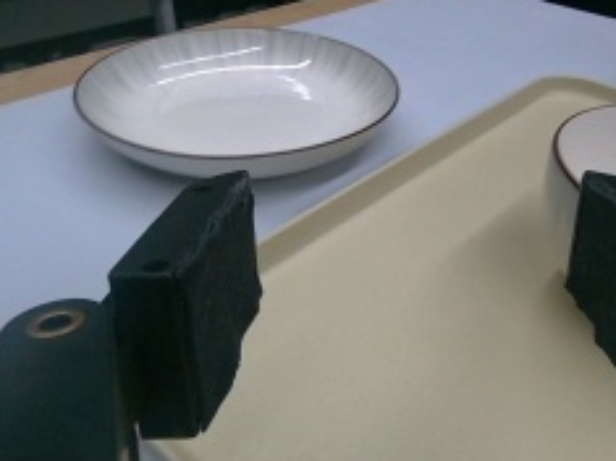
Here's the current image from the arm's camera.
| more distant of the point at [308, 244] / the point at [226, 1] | point at [226, 1] |
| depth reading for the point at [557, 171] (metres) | 0.202 |
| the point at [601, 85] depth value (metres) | 0.387 |
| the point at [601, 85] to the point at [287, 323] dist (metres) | 0.308 |
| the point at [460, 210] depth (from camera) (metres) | 0.281 |
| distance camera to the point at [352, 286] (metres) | 0.237 |
